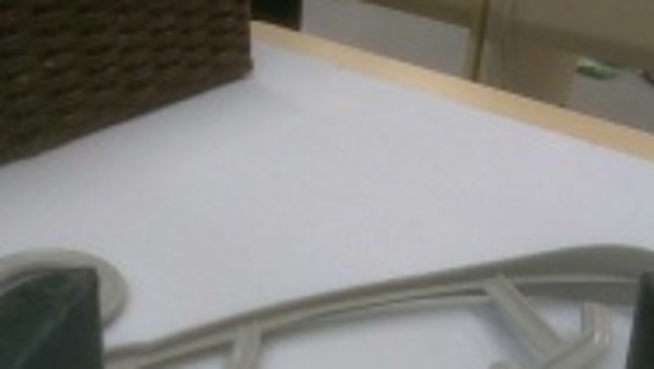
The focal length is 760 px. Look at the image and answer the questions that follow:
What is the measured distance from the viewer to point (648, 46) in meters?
1.461

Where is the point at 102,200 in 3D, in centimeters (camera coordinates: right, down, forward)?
(-11.5, 0.8, 38.2)

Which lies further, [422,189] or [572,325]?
[422,189]

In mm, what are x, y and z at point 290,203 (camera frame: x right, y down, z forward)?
(-19, 10, 388)

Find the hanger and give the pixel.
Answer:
(394, 283)

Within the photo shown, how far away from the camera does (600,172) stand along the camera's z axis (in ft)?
1.432

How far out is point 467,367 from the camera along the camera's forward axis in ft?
0.925

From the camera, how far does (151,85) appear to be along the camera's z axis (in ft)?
1.563

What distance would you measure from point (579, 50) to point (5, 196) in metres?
1.360

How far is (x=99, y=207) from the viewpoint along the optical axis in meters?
0.377

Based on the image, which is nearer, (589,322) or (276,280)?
(589,322)

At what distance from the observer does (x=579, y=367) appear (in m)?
0.277

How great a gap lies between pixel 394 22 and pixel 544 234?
4.641 feet

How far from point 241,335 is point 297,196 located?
12.2 centimetres

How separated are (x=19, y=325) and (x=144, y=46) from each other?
40.6 centimetres

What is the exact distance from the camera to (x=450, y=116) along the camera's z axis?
0.500 m

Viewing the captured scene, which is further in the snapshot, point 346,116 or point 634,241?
point 346,116

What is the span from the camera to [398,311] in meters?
0.311
